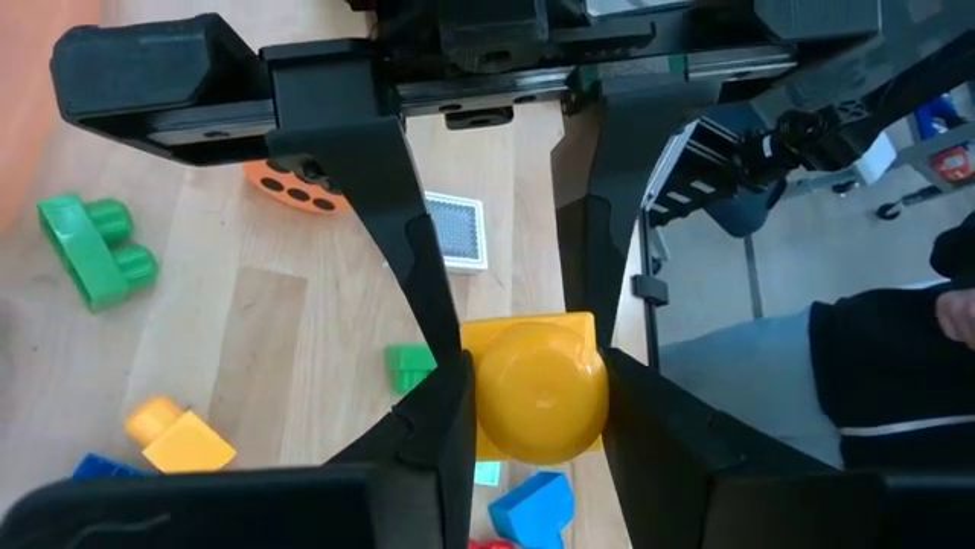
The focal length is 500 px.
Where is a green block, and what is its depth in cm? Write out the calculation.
Position in the image: (110, 266)
Edges: (70, 193), (129, 296)
Apparent size = √((129 - 70)² + (296 - 193)²) = 119 px
Real size ≈ 6.7 cm
Distance = focal length · real size / apparent size = 500 · 6.7 / 119 = 28.2 cm
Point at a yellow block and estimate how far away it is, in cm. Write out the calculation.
Position in the image: (540, 371)
Edges: (529, 317), (548, 464)
Apparent size = √((548 - 529)² + (464 - 317)²) = 148 px
Real size ≈ 2.8 cm
Distance = focal length · real size / apparent size = 500 · 2.8 / 148 = 9.5 cm
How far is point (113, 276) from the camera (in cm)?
28.4
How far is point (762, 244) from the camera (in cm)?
241.9
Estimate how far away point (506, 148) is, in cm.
52.0
